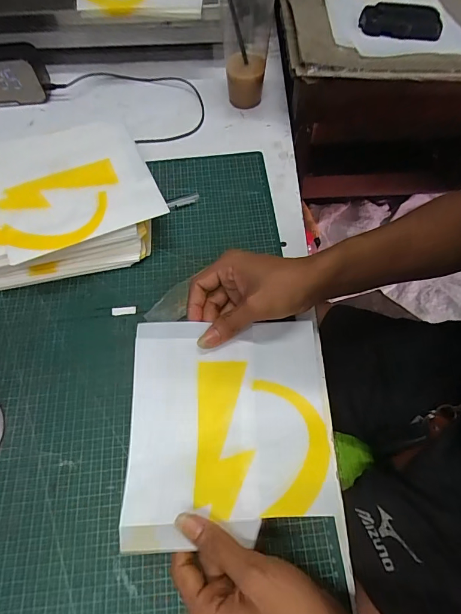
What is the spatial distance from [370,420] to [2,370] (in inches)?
17.28

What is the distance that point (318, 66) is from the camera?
1.587ft

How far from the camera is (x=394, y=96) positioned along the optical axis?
1.840 feet

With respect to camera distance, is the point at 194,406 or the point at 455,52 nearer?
the point at 194,406

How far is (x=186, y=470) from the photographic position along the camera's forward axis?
32.0 cm

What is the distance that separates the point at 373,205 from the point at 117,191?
111.3cm

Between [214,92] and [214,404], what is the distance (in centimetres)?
52.6

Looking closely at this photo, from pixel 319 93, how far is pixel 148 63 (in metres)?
0.32

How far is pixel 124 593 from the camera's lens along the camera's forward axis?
1.039 feet

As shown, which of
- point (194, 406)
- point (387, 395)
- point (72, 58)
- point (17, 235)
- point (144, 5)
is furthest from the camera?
point (72, 58)

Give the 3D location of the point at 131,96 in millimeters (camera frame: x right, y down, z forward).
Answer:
(-164, -349, 627)

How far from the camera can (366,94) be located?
0.54m

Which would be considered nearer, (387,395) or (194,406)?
(194,406)

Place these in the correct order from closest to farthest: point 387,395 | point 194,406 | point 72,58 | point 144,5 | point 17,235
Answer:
point 194,406 → point 17,235 → point 387,395 → point 144,5 → point 72,58

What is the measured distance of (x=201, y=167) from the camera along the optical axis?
53.8 centimetres

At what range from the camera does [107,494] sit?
35.1 centimetres

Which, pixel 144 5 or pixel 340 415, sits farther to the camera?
pixel 144 5

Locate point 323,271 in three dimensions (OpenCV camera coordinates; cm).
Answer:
(8.6, -3.2, 35.1)

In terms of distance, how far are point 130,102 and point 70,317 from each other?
0.40m

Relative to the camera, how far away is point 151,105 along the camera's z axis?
603mm

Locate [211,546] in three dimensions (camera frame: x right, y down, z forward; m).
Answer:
(-0.013, 0.167, 0.264)

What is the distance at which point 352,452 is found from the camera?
0.55 m

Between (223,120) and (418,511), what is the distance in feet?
1.90
